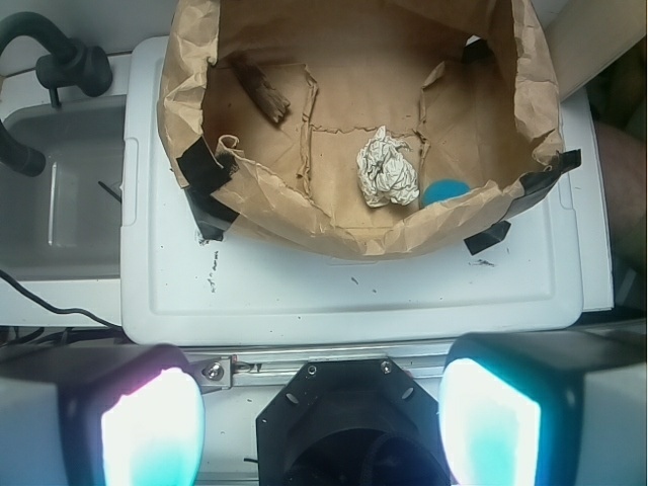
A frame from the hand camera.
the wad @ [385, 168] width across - 0.042 metres
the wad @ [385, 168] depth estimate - 0.266 metres
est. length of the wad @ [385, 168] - 0.060 metres
